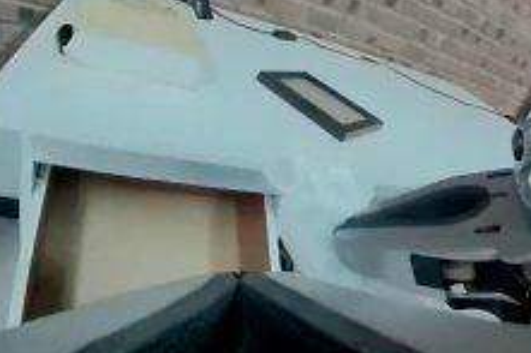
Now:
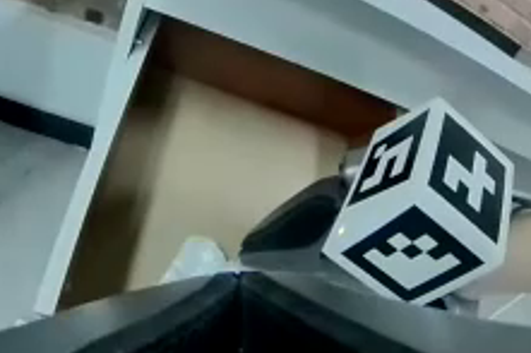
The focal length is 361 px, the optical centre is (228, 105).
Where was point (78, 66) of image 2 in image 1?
[5, 150]
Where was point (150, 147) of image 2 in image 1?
[69, 240]
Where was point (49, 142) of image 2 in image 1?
out of view
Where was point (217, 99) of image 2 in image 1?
[118, 194]
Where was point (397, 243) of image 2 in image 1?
hidden
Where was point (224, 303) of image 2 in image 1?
on the gripper
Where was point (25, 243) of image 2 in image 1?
out of view
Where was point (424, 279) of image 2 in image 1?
hidden
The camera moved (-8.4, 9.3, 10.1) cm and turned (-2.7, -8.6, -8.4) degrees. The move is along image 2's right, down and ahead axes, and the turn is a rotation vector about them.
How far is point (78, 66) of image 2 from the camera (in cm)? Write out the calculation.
In image 1: (5, 150)
Lens distortion: too large to triangulate
Estimated depth ≈ 85.7 cm
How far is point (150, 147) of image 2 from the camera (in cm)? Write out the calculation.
In image 1: (69, 240)
Lens distortion: too large to triangulate
Estimated depth ≈ 37.1 cm
